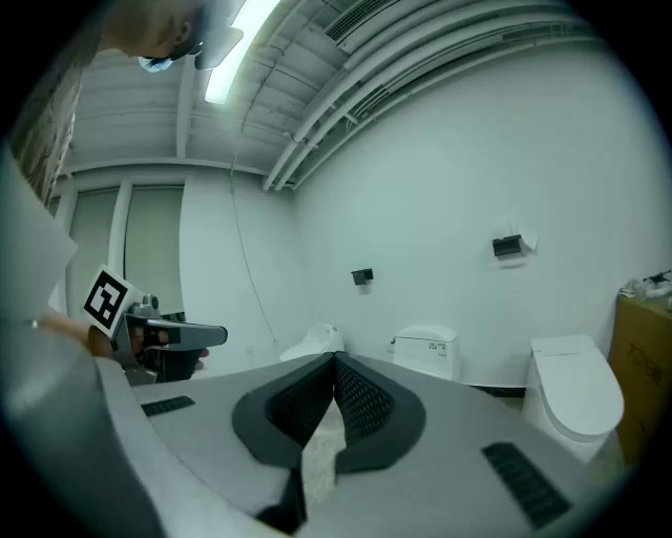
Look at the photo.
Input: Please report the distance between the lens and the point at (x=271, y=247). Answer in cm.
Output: 205.4 cm
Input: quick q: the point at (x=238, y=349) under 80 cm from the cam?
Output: no
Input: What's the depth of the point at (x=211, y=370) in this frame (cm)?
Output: 131.2 cm
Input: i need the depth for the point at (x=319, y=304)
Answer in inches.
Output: 81.5 in
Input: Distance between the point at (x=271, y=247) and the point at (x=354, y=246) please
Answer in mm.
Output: 1168 mm
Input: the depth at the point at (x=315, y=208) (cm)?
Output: 200.8 cm
